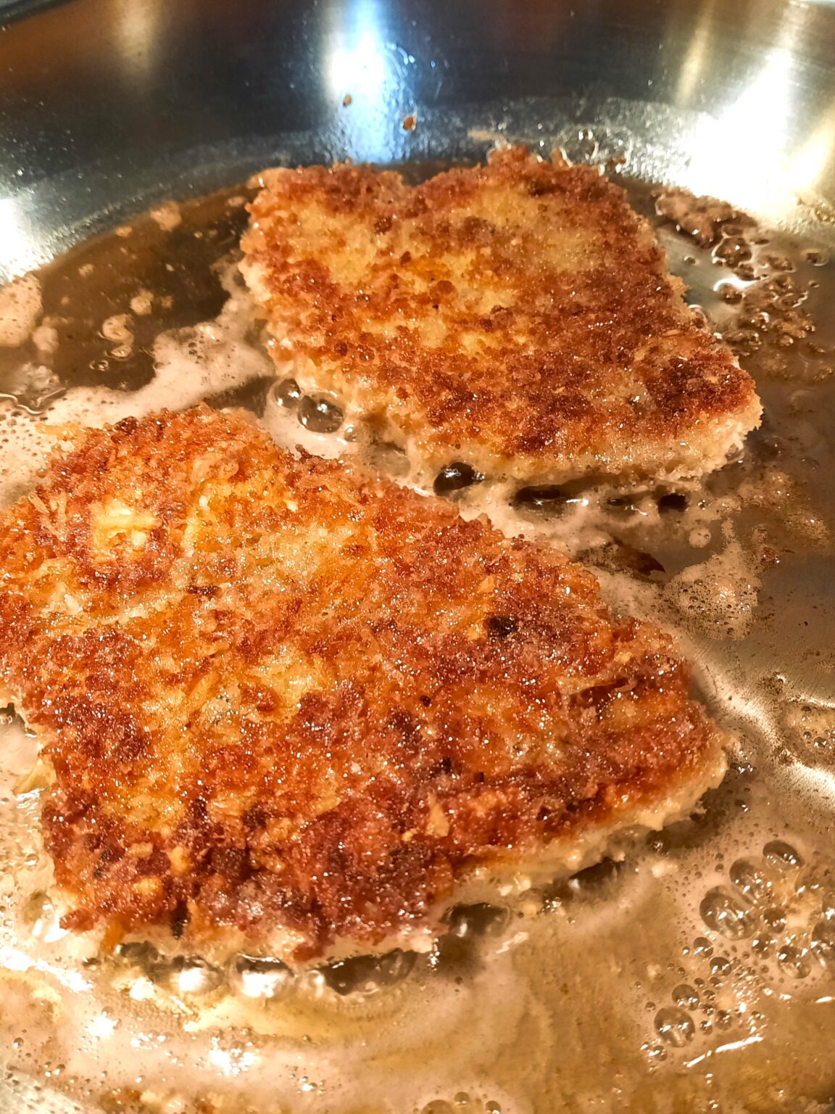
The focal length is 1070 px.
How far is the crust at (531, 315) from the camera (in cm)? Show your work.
Edges: (280, 369), (728, 347)
True span ~ 10.6 cm
Span in the image = sqrt((728 - 280)**2 + (369 - 347)**2) = 449 px
Depth = focal length * true span / span in the image = 1070 * 10.6 / 449 = 25.3 cm
